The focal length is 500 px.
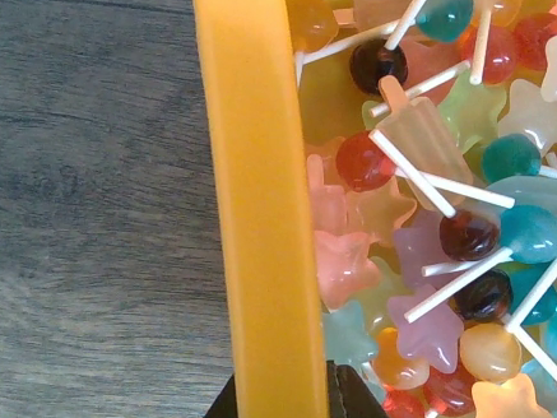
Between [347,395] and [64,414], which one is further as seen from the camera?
[64,414]

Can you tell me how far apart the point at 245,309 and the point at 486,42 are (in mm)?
97

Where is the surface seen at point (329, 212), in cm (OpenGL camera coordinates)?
(1.2, -0.1, -11.9)

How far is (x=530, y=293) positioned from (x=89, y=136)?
0.381ft

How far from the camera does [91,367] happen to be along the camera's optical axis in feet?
0.431

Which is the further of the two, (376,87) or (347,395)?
(376,87)

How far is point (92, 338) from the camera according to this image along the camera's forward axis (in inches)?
5.17

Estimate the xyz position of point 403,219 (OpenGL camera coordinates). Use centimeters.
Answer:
(3.1, -0.3, -12.2)

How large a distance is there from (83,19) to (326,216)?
0.081 meters

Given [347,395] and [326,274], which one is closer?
[347,395]

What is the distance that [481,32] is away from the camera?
11.7cm

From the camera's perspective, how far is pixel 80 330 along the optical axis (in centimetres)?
13.1

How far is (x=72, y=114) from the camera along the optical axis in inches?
5.13

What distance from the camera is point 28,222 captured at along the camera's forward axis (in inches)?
5.12

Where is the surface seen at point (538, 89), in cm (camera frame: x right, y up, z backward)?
(6.6, 3.0, -12.4)

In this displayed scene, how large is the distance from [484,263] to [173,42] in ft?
0.313

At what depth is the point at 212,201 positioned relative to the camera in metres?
0.133

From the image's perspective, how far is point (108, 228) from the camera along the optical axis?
13.1 centimetres

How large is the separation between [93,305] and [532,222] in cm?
11.0

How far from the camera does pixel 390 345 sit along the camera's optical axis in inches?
4.75

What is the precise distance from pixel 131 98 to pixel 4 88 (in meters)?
0.032
